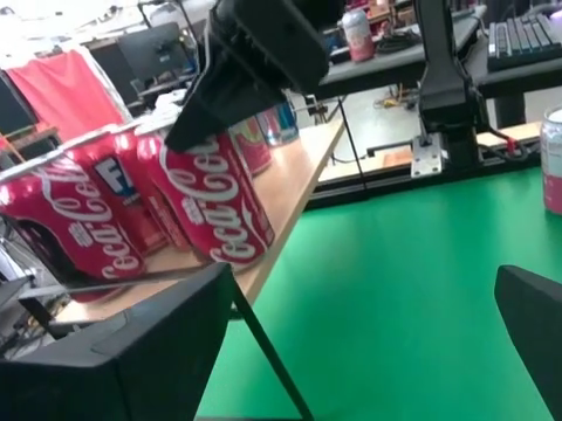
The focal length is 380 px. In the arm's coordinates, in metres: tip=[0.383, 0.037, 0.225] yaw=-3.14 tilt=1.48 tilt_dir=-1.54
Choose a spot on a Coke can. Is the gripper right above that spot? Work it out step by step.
Coke can: at (50, 202)
Where the gripper would land: below the picture
Gap right in the picture ≈ -0.223 m
Gap up in the picture ≈ 0.164 m
Picture right, in the arm's axes = (cos(yaw), sin(yaw)) = (cos(-3.14), sin(-3.14)) = (-1.000, -0.002)
Picture up, in the arm's axes = (-sin(yaw), cos(yaw)) = (0.002, -1.000)
Move = gap right * picture right + gap up * picture up = -0.223 * (-1.000, -0.002) + 0.164 * (0.002, -1.000) = (0.223, -0.164) m
Target = tip + move = (0.383, 0.037) + (0.223, -0.164) = (0.606, -0.127) m
Distance to move = sqrt(0.223^2 + (-0.164)^2) = 0.277 m
Lined up (within 0.02 m)? 0.277 >= 0.02, so no
